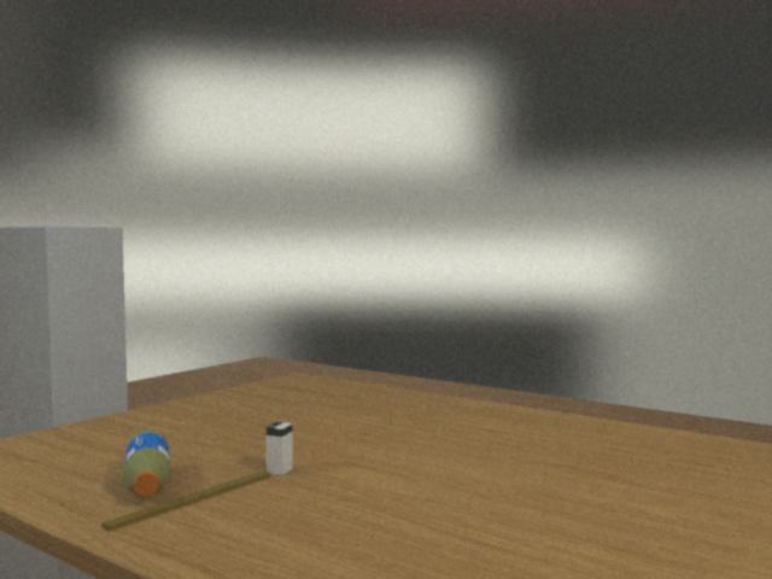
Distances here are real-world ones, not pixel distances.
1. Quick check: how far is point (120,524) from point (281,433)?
0.252 m.
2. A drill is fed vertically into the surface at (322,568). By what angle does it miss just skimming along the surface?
90 deg.
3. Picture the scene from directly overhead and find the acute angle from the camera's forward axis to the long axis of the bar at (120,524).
40 deg.
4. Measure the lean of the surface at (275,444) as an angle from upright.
0 deg.
